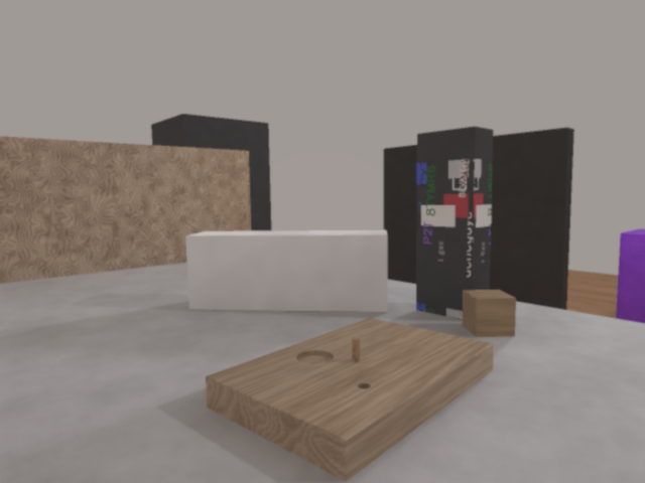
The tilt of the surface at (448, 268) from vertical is 0°.
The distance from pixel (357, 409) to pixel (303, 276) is 29.3 centimetres.
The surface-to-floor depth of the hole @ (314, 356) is 0.4 centimetres.
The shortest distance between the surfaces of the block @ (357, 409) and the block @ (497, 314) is 6.9 centimetres.
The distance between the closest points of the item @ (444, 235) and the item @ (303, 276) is 3.4 centimetres.
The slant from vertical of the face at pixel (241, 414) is 0°.
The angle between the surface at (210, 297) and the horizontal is 90°.
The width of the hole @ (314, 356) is 2.7 centimetres.
